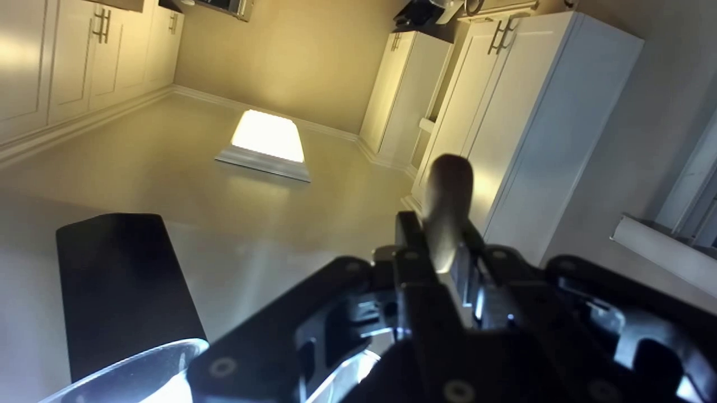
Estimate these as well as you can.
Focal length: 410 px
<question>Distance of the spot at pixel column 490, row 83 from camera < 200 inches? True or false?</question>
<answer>true</answer>
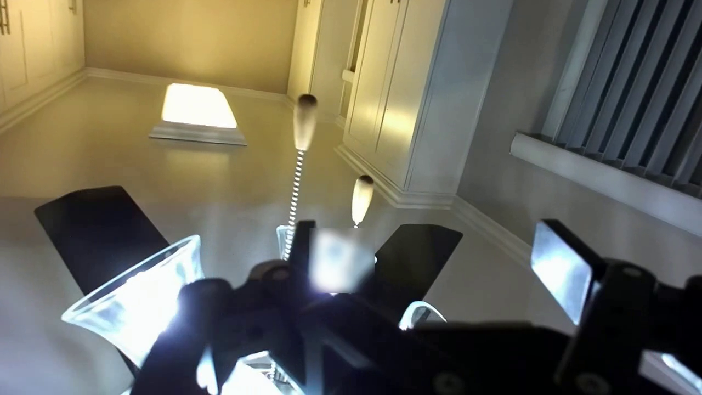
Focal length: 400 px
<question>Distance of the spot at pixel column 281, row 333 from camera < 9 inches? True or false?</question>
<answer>true</answer>
